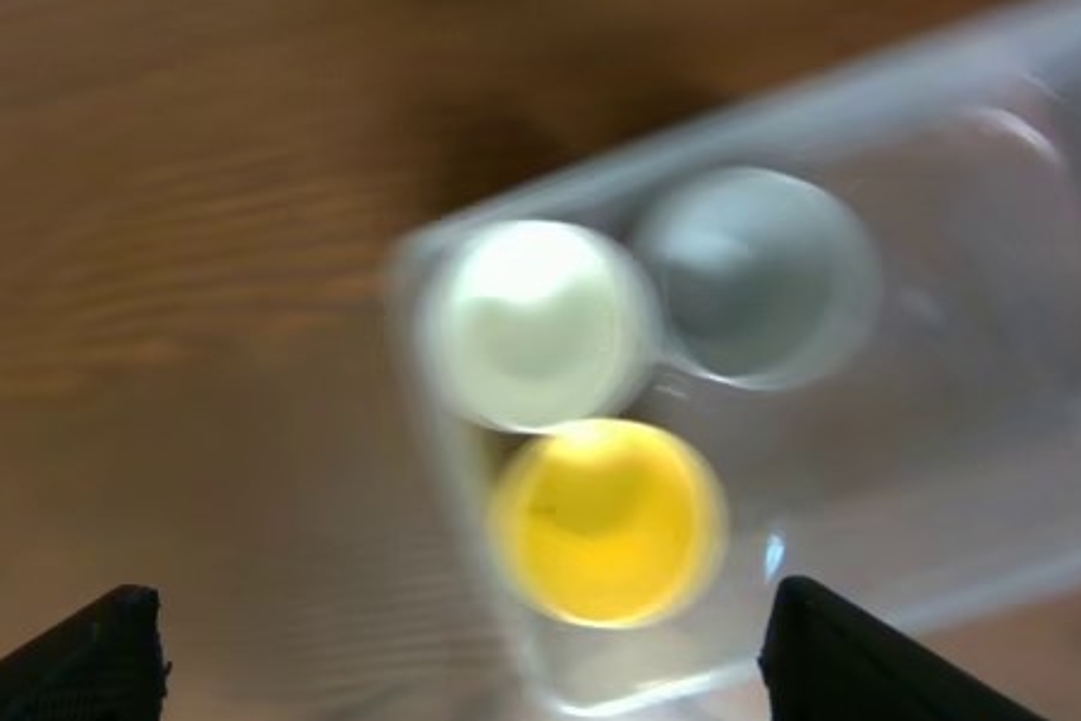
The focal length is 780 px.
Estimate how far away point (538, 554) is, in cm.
28.8
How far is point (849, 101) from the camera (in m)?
0.361
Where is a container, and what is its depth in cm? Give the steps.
Location: (964, 473)
Edges: (779, 93), (959, 619)
Size in the image = sqrt((959 - 779)^2 + (619 - 93)^2) = 556 px
Actual size: about 26.1 cm
Depth = focal length * actual size / size in the image = 780 * 26.1 / 556 = 36.6 cm
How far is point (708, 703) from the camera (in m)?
0.371
